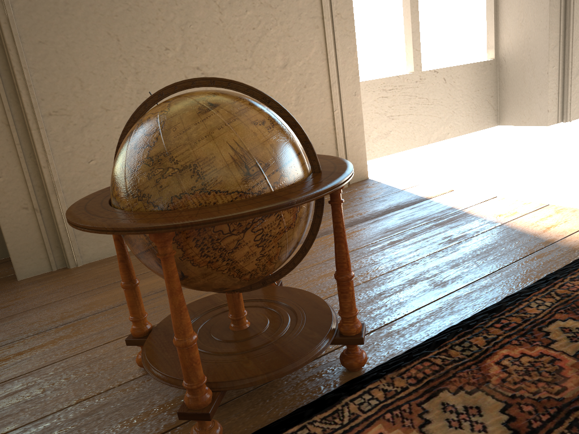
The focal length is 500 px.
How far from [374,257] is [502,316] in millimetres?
1237

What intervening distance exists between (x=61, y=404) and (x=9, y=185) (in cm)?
244

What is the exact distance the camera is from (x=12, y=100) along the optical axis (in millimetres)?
4106

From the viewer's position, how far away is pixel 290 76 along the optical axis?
17.5 feet

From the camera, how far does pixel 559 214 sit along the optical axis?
13.5 feet

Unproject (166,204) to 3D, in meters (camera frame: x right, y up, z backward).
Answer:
(-0.46, 0.08, -1.88)

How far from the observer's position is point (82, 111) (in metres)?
4.32

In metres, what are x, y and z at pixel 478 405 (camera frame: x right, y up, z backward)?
(0.77, -0.72, -2.03)

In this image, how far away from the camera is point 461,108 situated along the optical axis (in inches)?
328

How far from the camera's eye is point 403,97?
24.9ft

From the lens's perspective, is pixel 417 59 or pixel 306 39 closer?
pixel 306 39

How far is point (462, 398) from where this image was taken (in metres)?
2.10

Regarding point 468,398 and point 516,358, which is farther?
point 516,358

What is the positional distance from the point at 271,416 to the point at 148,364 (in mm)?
613

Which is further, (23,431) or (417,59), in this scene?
(417,59)

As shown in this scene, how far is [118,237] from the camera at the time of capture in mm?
2478

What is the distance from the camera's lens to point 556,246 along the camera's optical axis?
351cm

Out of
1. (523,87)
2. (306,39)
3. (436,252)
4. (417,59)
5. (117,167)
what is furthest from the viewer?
(523,87)

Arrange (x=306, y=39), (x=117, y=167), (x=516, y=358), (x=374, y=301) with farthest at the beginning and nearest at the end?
1. (x=306, y=39)
2. (x=374, y=301)
3. (x=516, y=358)
4. (x=117, y=167)

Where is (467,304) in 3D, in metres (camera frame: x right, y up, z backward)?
(1.03, -0.45, -2.89)

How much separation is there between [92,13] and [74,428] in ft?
11.2

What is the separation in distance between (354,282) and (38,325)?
2.18 meters

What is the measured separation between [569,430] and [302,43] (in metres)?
4.52
